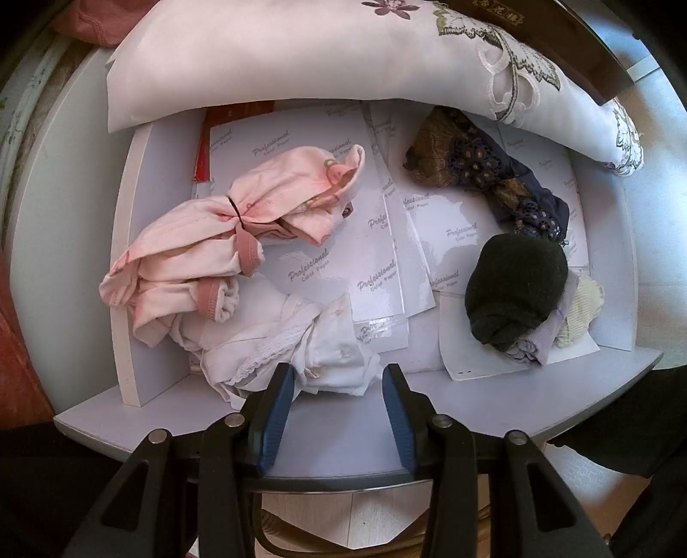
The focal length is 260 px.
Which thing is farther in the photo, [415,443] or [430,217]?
[430,217]

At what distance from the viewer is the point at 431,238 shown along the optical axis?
0.180 metres

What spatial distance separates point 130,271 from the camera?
10.1 cm

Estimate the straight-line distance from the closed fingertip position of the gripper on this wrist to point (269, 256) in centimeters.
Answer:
8.6

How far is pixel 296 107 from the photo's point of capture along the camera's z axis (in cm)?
17.2

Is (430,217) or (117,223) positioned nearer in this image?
(117,223)

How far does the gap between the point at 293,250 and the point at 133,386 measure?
0.134 m

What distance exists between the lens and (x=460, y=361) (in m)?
0.170

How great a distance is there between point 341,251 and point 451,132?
12.0 cm

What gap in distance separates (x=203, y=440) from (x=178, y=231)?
3.61 inches

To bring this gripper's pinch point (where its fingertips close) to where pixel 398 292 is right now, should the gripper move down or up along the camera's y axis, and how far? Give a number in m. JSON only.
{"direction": "up", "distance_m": 0.036}

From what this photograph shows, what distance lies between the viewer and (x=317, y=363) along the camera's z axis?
119mm

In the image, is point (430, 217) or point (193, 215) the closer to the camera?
point (193, 215)

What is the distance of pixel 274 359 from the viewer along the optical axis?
0.397 ft

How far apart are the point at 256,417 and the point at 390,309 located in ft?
0.403

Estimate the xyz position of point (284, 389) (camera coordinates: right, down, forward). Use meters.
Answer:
(-0.020, 0.036, 0.094)

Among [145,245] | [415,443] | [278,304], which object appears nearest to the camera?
[415,443]

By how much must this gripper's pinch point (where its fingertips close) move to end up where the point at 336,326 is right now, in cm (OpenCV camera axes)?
(-0.1, -1.9, -0.8)

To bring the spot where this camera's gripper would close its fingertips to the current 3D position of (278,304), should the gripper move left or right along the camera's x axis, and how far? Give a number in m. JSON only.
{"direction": "left", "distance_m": 0.033}

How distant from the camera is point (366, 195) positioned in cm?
17.4

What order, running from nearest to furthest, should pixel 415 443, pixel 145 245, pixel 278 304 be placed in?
pixel 415 443 → pixel 145 245 → pixel 278 304

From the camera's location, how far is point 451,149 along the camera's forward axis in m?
0.154

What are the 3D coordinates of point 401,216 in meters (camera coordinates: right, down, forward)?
(0.044, -0.054, 0.177)

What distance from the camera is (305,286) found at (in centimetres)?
17.3

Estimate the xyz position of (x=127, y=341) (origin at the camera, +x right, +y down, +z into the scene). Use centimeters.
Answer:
(-11.7, 2.6, 11.0)

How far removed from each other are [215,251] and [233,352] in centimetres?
5.1

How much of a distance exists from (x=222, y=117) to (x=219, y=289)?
16.1cm
